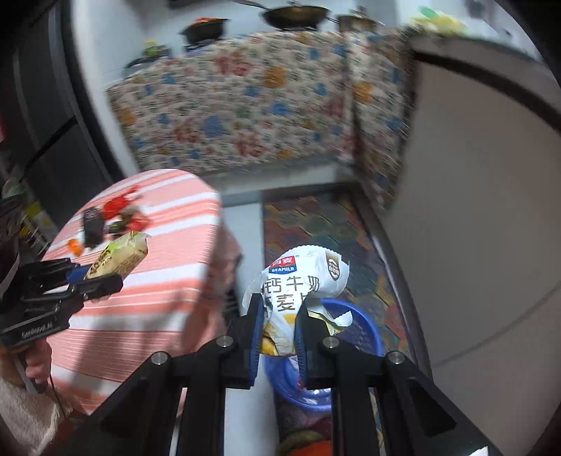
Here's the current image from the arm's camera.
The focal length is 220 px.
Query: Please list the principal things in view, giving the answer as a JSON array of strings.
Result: ["black robotic grippers", "crumpled wrapper", "blue round container", "striped cloth", "floral fabric", "patterned floor covering", "pan", "human hand"]
Query: How far is the spot at pixel (x=464, y=235) from the crumpled white oatmeal packet at (x=298, y=281), in cm? A rough figure will do. Write numbers in words.
Result: forty-four centimetres
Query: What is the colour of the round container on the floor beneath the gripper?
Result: The round container is blue.
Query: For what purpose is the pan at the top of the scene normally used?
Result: It is normally used for cooking food on a stove.
Query: Looking at this photo, is the patterned floor mat at (x=316, y=228) or the spot at pixel (x=299, y=137) farther from where the picture was taken?
Result: the patterned floor mat at (x=316, y=228)
Query: Which of these is closer to the viewer: the floral-draped counter at (x=245, y=105) or the crumpled white oatmeal packet at (x=298, y=281)?
Result: the crumpled white oatmeal packet
